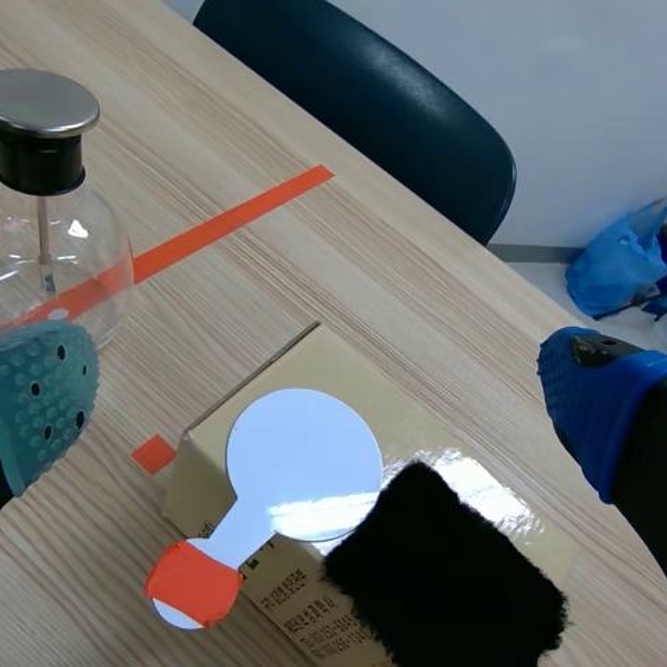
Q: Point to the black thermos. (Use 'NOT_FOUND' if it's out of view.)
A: NOT_FOUND
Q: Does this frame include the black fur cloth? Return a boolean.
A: True
